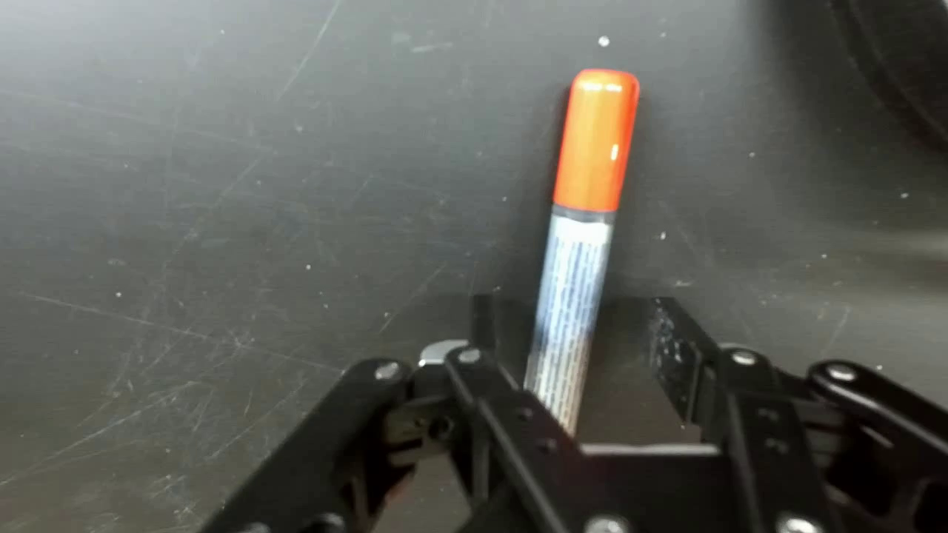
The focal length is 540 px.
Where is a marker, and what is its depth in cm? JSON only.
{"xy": [579, 240], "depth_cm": 15.1}
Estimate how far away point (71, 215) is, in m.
0.172
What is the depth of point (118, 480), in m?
0.204
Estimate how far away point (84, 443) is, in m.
0.199
